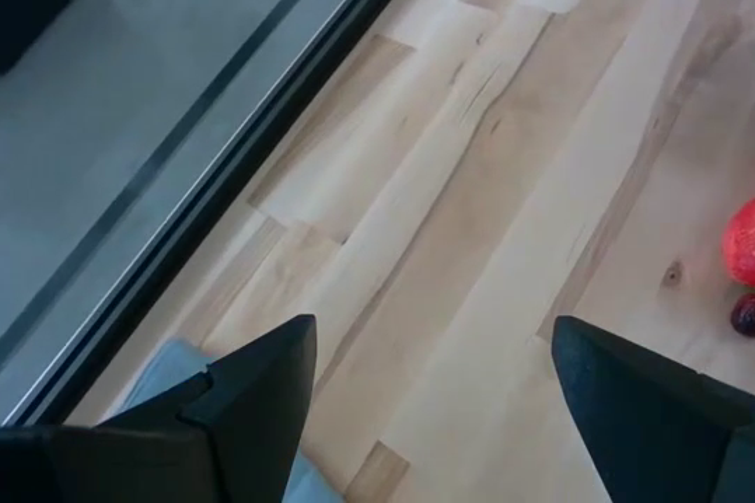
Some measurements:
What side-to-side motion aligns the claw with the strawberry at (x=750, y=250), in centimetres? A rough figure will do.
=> Close to 16 cm to the right.
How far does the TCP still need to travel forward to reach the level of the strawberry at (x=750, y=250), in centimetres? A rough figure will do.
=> About 11 cm, forward only.
